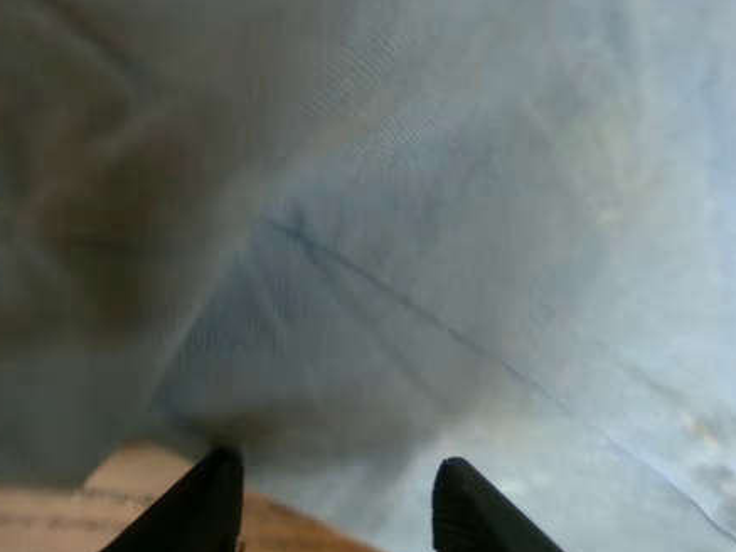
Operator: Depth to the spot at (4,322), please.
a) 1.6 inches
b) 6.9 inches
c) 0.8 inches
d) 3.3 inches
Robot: d)
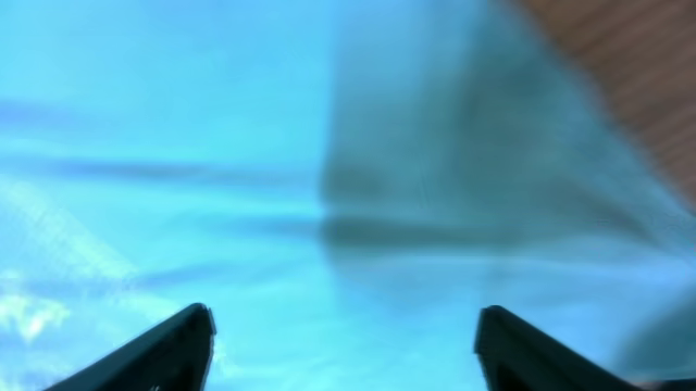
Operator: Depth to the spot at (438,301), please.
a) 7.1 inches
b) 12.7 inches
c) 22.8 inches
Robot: a)
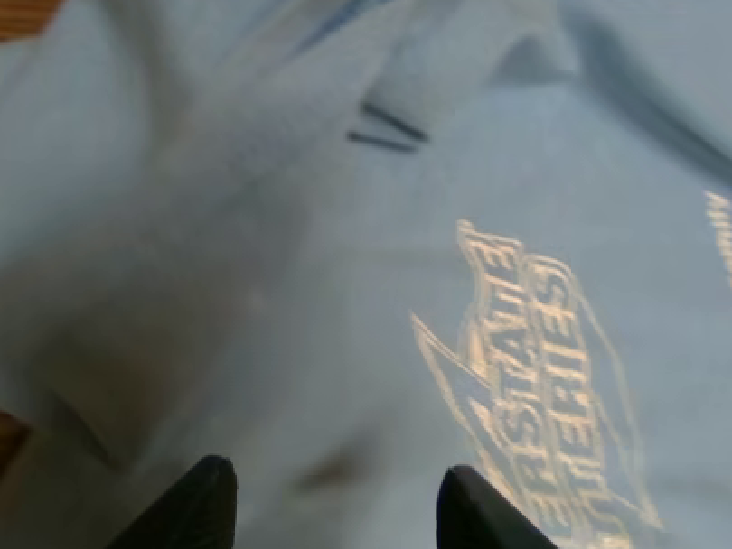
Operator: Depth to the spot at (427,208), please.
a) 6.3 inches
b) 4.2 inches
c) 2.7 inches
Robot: a)
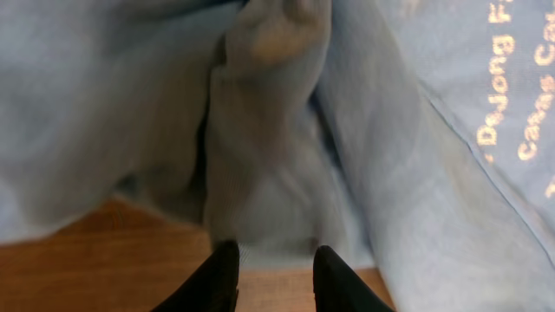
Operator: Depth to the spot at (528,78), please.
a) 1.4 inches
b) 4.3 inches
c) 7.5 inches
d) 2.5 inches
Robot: b)
